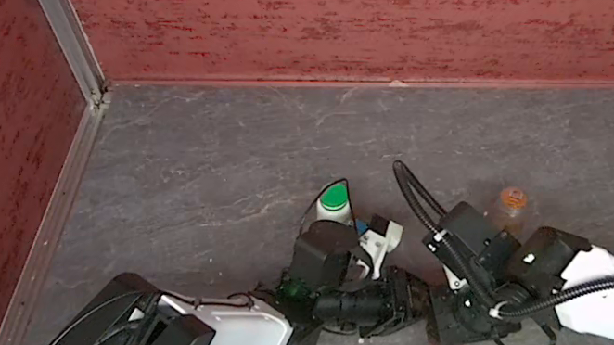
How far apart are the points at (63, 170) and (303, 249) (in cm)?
66.9
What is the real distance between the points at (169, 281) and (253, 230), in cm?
14.4
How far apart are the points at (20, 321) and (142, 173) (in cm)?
28.1
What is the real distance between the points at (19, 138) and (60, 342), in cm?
65.4
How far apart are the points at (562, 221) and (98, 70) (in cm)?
87.9
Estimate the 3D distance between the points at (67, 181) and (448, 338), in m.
0.773
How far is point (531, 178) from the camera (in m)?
1.110
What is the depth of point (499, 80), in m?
1.266
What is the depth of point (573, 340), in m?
0.938
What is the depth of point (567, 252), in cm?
59.9
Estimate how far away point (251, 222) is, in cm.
106.0
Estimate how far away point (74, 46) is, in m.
1.191
